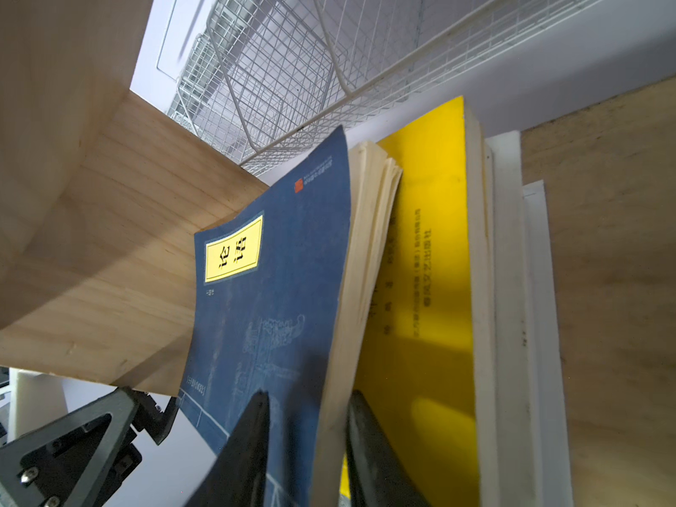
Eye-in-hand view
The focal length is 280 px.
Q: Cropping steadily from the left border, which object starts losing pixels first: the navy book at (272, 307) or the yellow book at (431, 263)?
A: the navy book
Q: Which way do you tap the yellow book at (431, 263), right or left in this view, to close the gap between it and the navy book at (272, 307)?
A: left
